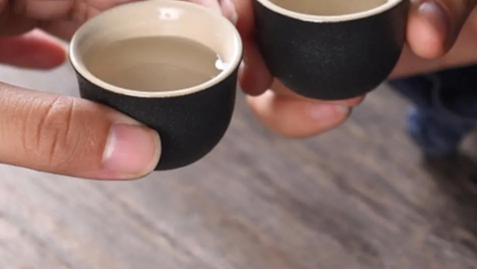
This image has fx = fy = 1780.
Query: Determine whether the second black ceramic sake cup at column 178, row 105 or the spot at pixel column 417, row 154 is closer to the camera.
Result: the second black ceramic sake cup at column 178, row 105
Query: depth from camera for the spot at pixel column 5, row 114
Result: 48.8 cm
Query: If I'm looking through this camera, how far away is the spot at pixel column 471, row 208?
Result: 58.6 cm
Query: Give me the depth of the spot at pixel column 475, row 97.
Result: 62.1 cm
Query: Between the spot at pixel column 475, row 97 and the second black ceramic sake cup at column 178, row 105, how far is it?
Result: 16.2 cm
